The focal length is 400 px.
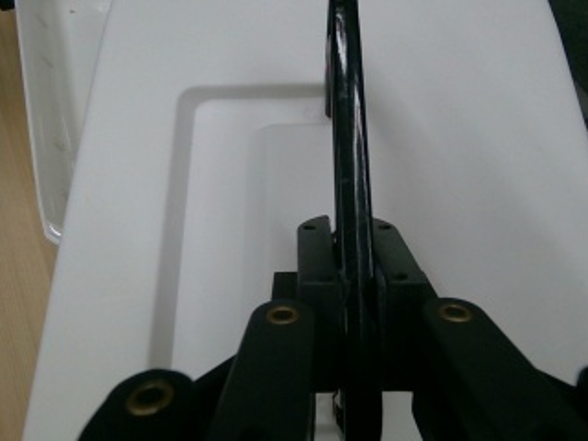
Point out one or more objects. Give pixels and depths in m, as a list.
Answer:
- lid [462, 138]: 0.183 m

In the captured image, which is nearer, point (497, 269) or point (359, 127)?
point (359, 127)

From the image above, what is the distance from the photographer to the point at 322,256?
8.8 centimetres

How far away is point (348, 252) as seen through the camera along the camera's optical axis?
0.275 ft

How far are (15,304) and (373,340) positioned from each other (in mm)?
370

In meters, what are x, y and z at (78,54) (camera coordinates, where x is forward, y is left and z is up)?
(0.422, 0.224, 0.173)

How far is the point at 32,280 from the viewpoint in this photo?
352mm

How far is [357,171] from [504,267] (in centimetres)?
11.1

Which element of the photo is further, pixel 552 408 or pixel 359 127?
pixel 359 127

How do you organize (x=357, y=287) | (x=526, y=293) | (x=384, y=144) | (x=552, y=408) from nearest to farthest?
(x=552, y=408), (x=357, y=287), (x=526, y=293), (x=384, y=144)

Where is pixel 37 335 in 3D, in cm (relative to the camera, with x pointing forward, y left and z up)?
(33.7, 21.2, -9.5)

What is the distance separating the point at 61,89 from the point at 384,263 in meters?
0.430

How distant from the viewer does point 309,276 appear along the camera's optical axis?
0.262ft

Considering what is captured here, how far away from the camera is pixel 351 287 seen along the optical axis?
82 millimetres

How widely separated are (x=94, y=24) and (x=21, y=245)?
0.244 m

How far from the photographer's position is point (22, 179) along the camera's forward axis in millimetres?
383

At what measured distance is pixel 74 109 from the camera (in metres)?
0.401

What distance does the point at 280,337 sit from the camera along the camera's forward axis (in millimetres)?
65
